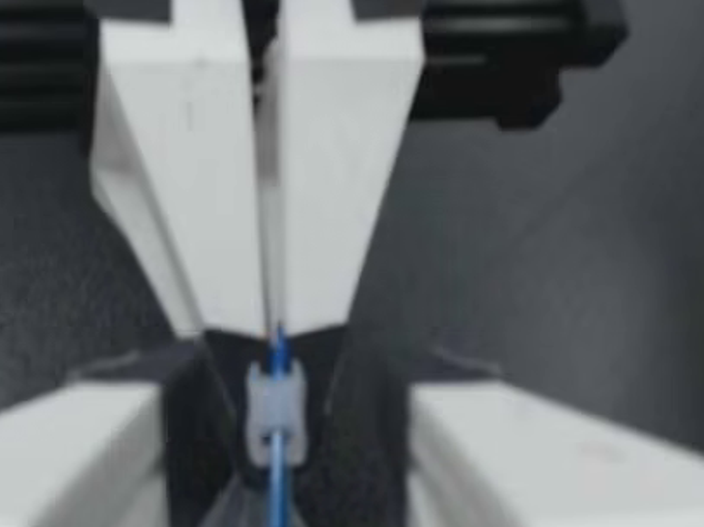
In terms of distance from the camera, by what margin does pixel column 37, row 282 exceed the slider @ column 277, row 401? A rough figure will do.
5 in
how far away is pixel column 544, row 379 from the slider @ column 277, row 401
A rough figure will do.
6 in
Let me check the distance from pixel column 675, row 192 to pixel column 647, row 336. A rough figure will do.
2 in
How much larger is the depth of pixel column 675, row 192 than that of pixel column 544, row 379? A rough figure will do.
2 in
For this image, determine the depth of pixel column 443, row 228. A rough figure will do.
12 in
How far back from the lens is pixel column 646, row 285? A rough figure will do.
12 in
Estimate the camera's range to pixel column 647, row 336. A rough figure will do.
12 in
Tell me the distance between the camera and pixel column 357, row 367. A rough figure will do.
11 in
